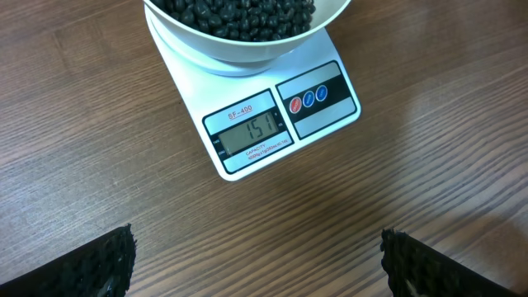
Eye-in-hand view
> From the camera, how far is the scale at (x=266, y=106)? Reply in plain English.
Approximately 24.3 cm.
> From the camera, how far is the bowl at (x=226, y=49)? Reply in plain English.
Approximately 16.8 cm.
> From the camera, how far is the display? Reply in plain English.
Approximately 24.1 cm.
> How far to the side of the end effector does the display lie? Reply in plain English.
It's 0.8 cm to the left.
> How do I reposition the tool tip sideways and up or down so it's aimed at the bowl? Reply in plain English.
Move 2.4 cm to the left and 5.4 cm up.
> What's the left-right separation from the fingertips to the scale? Reply in plain English.
0.2 cm to the right.
